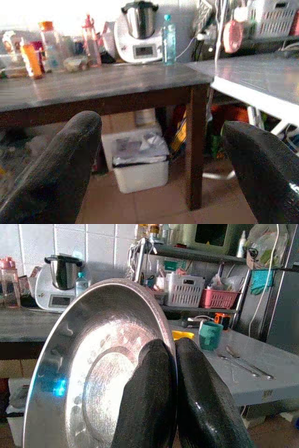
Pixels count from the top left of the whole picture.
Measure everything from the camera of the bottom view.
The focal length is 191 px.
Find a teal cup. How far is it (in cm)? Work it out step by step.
Position in the image: (209, 335)
Opposite edges: (198, 332), (219, 338)
Apparent size = √((219 - 198)² + (338 - 332)²) = 22 px
Physical size ≈ 7.5 cm
Depth = focal length × physical size / apparent size = 191 × 7.5 / 22 = 65.1 cm
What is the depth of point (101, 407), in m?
0.164
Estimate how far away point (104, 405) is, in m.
0.163
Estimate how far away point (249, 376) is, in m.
0.523
